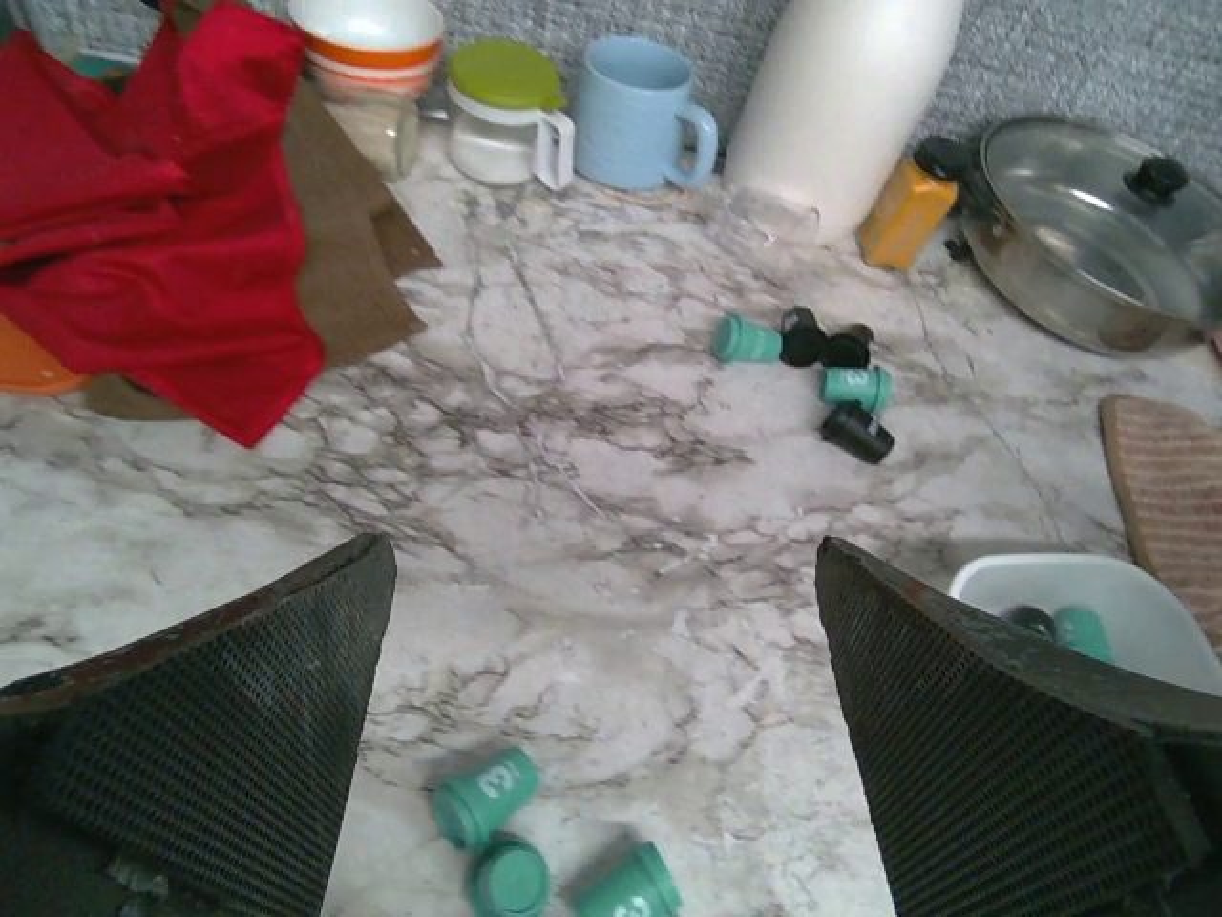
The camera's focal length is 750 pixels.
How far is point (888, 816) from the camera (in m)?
0.111
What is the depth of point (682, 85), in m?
0.595
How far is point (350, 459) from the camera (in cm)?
44.0
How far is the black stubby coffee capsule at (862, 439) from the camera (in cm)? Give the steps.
Real span ≈ 4.7 cm
Endpoints: (830, 413), (885, 457)
Span in pixels = sqrt((885 - 830)^2 + (457 - 413)^2) = 70 px
Depth = focal length * real span / span in pixels = 750 * 4.7 / 70 = 50.4 cm
